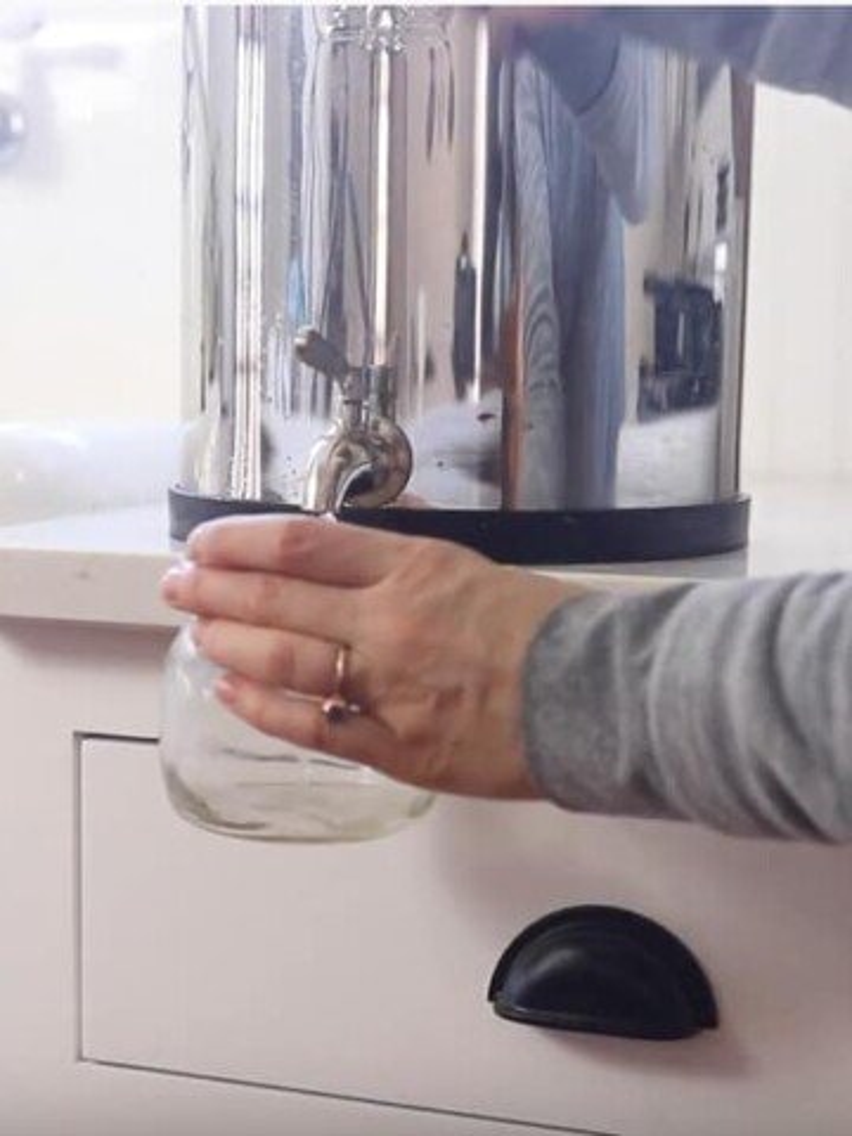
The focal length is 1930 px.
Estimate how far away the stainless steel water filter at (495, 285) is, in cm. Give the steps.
Opposite edges: (184, 285), (744, 285)
Real size ≈ 18.3 cm
Size in pixels = 744 - 184 = 560 px
Distance = focal length × real size / size in pixels = 1930 × 18.3 / 560 = 63.1 cm
